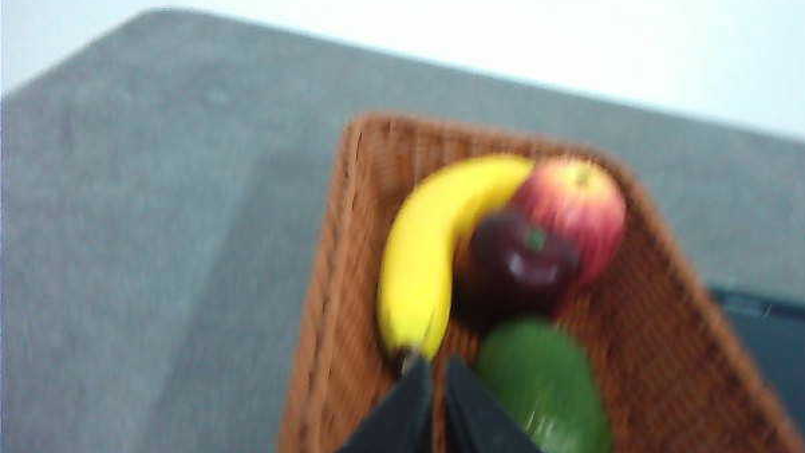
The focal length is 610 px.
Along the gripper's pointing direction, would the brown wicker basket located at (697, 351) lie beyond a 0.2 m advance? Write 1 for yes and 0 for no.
0
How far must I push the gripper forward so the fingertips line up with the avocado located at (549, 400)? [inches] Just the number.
3.5
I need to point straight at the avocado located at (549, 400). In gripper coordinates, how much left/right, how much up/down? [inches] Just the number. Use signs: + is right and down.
+1.6, +2.8
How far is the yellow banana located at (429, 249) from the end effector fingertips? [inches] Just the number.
7.2
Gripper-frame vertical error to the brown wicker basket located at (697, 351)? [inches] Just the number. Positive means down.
+3.2
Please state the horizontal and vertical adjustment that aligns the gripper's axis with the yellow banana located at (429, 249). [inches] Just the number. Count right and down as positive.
-0.2, +1.8
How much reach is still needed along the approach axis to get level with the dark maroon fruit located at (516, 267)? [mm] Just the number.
160
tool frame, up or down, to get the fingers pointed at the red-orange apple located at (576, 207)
down
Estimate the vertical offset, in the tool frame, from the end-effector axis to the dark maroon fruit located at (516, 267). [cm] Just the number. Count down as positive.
+4.7
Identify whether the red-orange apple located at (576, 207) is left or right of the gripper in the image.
right
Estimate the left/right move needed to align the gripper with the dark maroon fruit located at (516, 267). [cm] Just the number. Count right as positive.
+3.6
